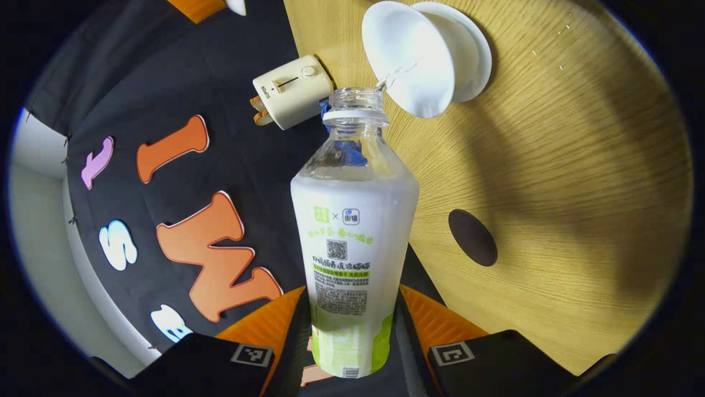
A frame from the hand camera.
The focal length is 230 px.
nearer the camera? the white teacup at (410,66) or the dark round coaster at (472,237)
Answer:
the white teacup
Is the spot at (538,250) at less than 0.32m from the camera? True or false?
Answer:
true
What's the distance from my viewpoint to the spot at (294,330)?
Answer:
0.09m
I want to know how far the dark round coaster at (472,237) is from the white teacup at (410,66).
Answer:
0.24m
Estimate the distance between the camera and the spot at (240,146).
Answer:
0.55m
